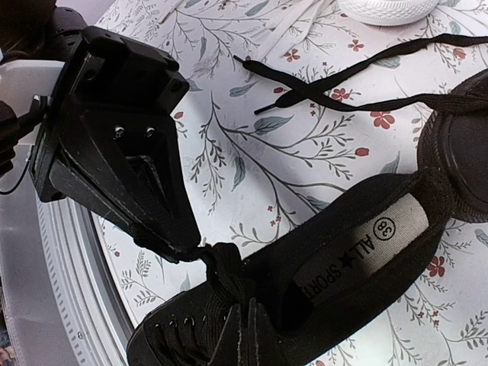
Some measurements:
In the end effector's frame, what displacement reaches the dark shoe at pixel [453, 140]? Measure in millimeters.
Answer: 102 mm right, 63 mm up, 36 mm forward
